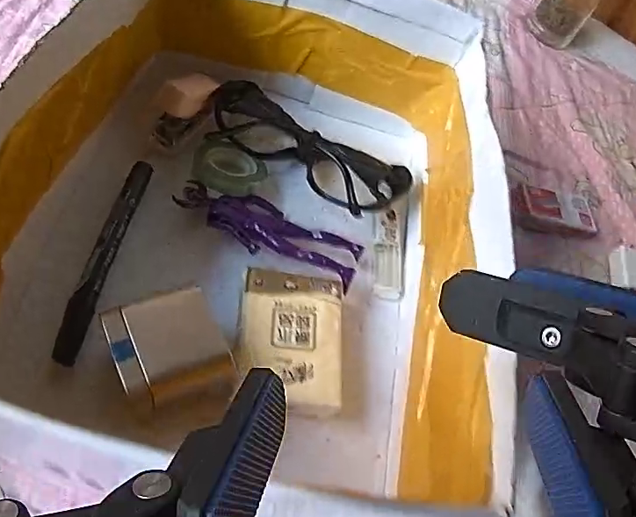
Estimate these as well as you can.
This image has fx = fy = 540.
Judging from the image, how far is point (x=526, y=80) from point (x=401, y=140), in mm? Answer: 218 mm
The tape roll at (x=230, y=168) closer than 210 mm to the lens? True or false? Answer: false
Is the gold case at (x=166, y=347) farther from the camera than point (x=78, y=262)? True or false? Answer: false
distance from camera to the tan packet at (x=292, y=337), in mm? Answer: 273 mm
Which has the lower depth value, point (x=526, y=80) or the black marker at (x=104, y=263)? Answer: the black marker at (x=104, y=263)
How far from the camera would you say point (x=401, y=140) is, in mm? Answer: 404 mm
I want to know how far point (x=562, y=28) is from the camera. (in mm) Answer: 574 mm
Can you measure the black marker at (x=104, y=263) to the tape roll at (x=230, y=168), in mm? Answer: 103 mm
